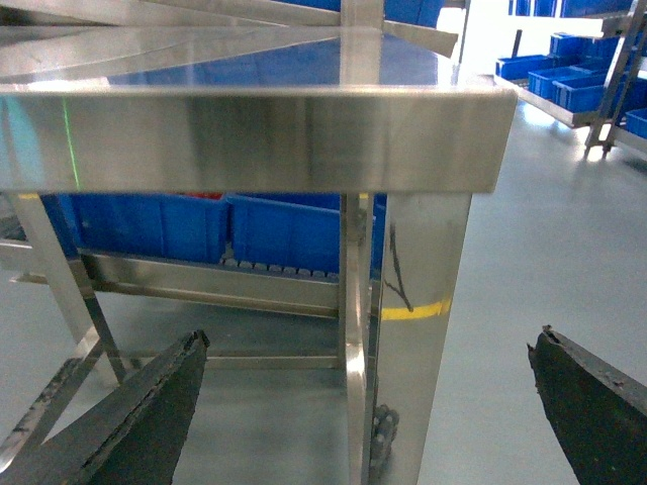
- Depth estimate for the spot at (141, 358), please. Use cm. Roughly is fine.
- About 103 cm.
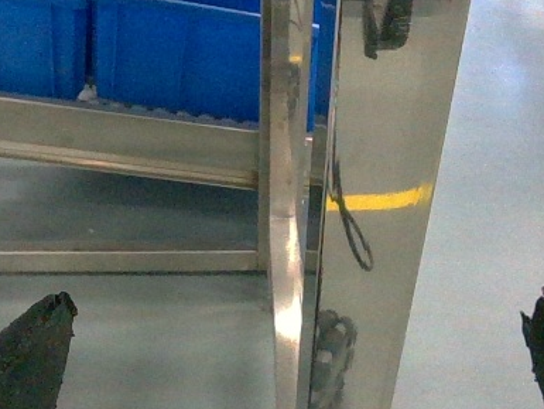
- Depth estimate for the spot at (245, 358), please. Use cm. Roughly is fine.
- About 85 cm.
